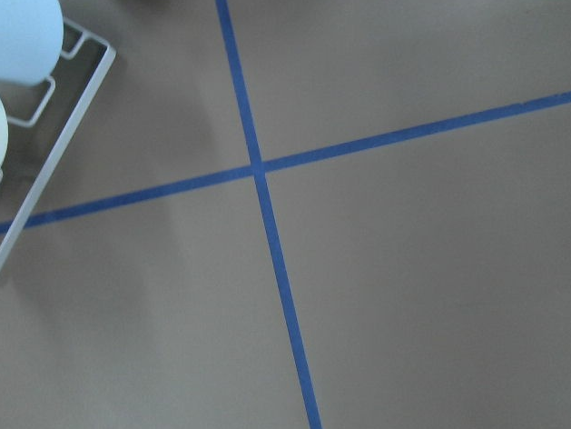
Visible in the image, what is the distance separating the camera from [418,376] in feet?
1.17

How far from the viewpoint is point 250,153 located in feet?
1.20

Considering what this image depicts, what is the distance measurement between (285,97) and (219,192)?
0.10 m

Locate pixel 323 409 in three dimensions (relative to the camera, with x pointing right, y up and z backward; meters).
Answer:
(0.032, -0.165, -0.357)

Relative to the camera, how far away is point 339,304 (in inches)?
14.19

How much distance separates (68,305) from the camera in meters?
0.36

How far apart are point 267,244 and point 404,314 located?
131 millimetres

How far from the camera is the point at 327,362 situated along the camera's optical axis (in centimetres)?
35.9

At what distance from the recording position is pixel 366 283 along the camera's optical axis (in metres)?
0.36

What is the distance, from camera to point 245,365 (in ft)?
1.18

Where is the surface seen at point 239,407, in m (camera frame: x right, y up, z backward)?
(-0.039, -0.164, -0.359)

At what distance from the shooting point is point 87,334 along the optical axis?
0.36 meters

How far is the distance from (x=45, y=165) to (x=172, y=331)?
179 mm

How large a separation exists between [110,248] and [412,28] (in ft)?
1.06

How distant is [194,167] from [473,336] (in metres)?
0.28

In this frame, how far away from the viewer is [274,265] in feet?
1.19

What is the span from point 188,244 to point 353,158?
16.0 centimetres

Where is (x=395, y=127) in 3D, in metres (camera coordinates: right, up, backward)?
(0.095, 0.075, -0.365)
